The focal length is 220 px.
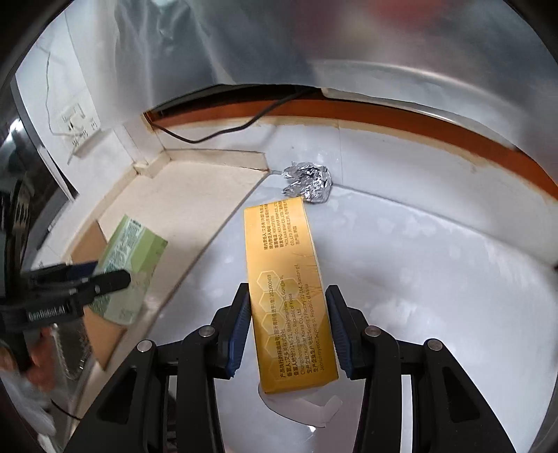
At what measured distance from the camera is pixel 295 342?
0.09 m

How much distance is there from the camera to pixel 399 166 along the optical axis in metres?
0.23

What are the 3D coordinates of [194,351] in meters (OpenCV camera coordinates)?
(-0.032, 0.039, 0.062)

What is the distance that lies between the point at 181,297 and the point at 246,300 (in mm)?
215

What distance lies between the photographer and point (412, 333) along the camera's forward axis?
7.26 inches

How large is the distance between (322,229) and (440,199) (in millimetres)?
169

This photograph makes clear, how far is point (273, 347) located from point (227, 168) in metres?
0.40

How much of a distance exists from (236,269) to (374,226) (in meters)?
0.19

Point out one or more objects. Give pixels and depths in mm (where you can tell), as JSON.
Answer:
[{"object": "crumpled foil ball", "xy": [309, 181], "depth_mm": 296}, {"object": "wall socket", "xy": [78, 129]}, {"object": "white glossy counter", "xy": [436, 279], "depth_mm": 209}, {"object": "yellow carton box", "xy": [288, 296], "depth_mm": 103}]

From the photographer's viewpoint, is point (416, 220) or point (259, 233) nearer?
point (259, 233)

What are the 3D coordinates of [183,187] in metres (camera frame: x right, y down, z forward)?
(-0.225, -0.111, 0.422)

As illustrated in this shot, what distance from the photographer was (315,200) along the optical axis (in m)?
0.31

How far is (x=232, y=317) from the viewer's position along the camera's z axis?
0.275 ft

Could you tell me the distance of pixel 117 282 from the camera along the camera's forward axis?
0.14m

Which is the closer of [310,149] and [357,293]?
[357,293]

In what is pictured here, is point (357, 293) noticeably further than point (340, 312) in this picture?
Yes

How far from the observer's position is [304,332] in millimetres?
95

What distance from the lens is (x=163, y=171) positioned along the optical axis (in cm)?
51.2
